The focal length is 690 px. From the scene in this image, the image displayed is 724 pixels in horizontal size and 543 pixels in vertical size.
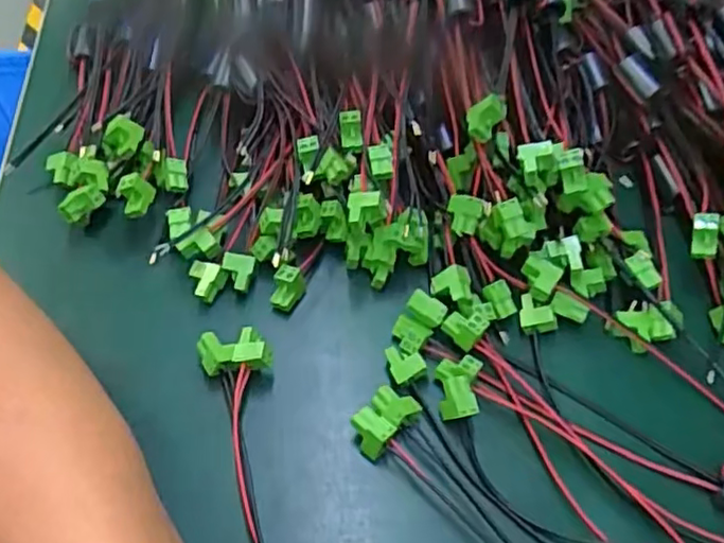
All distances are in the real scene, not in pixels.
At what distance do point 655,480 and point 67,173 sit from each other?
1.091 ft

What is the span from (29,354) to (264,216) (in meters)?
0.131

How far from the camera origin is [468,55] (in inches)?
14.21

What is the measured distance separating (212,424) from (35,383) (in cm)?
8.4

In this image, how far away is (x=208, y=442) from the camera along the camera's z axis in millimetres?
298

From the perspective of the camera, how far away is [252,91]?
1.229 feet

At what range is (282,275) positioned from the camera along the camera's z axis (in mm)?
336

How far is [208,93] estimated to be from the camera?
0.397 metres

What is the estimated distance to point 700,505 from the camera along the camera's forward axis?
0.958ft

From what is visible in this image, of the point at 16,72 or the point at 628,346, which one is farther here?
the point at 16,72

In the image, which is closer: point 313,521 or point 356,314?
point 313,521

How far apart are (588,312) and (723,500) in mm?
99

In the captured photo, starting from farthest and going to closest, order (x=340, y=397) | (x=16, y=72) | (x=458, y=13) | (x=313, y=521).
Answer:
(x=16, y=72) → (x=458, y=13) → (x=340, y=397) → (x=313, y=521)

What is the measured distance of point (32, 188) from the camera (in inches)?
15.20

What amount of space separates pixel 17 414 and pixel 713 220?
316mm

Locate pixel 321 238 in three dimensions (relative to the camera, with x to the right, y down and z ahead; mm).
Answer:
(-21, -18, 362)

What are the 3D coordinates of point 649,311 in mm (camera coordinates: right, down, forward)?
(139, 19, 334)

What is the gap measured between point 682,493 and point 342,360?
159mm

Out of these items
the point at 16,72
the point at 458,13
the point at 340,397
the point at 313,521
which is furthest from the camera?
the point at 16,72

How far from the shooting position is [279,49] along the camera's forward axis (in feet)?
1.389

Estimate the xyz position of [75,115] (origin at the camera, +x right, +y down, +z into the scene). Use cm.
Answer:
(-15.8, -8.6, 37.7)

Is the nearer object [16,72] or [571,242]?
[571,242]

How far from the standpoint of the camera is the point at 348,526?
28.5cm
